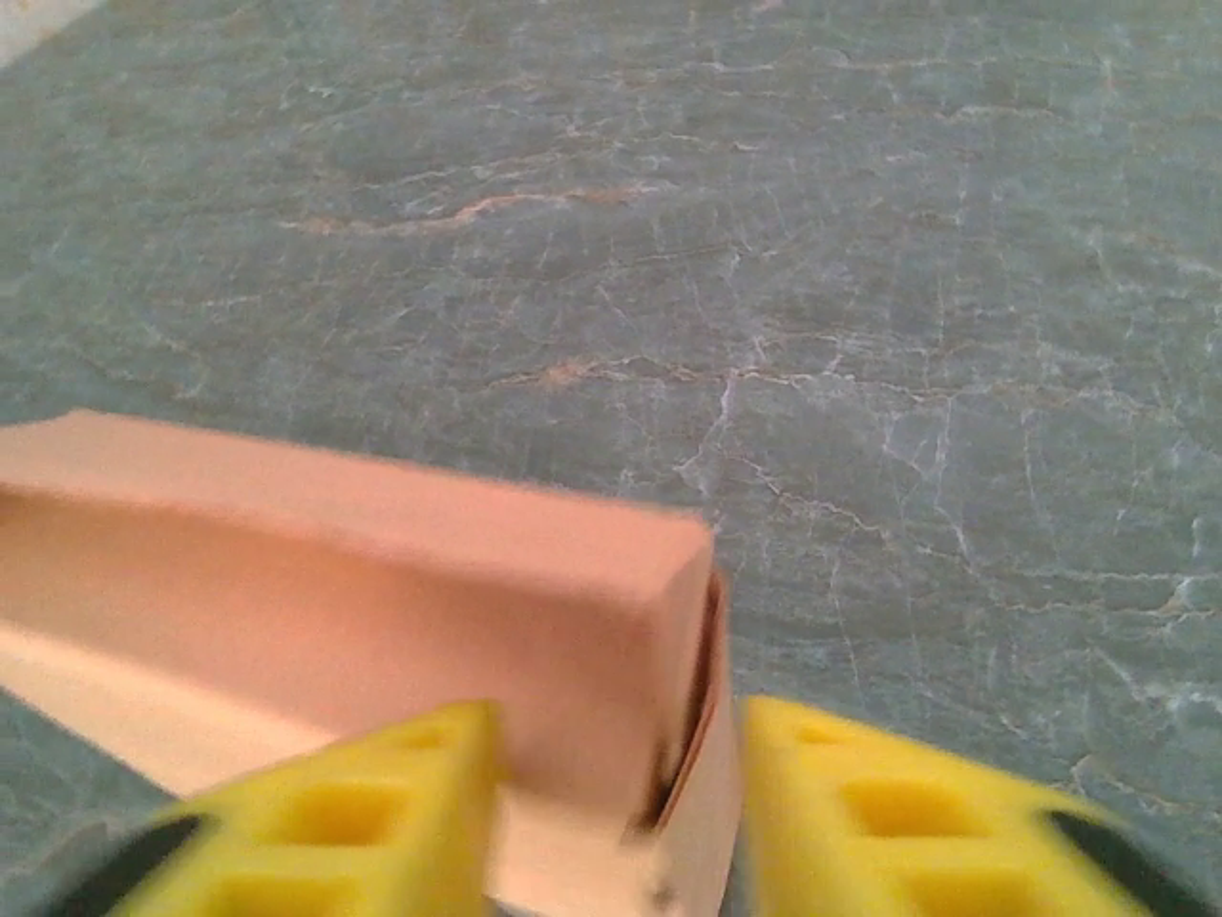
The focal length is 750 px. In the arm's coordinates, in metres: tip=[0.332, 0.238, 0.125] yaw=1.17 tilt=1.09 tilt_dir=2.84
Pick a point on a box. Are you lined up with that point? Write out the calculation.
Box: pixel (226, 602)
Going straight down, the gripper lands at: (633, 751)
Offset right in the image ~ -0.064 m
Offset up in the image ~ 0.024 m
Image right, in the arm's axes = (cos(yaw), sin(yaw)) = (cos(1.17), sin(1.17)) = (0.390, 0.921)
Image up, in the arm's axes = (-sin(yaw), cos(yaw)) = (-0.921, 0.390)
Move = offset right * image right + offset up * image up = -0.064 * (0.390, 0.921) + 0.024 * (-0.921, 0.390) = (-0.047, -0.050) m
Goal = tip + move = (0.332, 0.238) + (-0.047, -0.050) = (0.285, 0.188) m
Length of the move = sqrt((-0.047)**2 + (-0.050)**2) = 0.069 m
Lined up (within 0.02 m)? 0.069 >= 0.02, so no
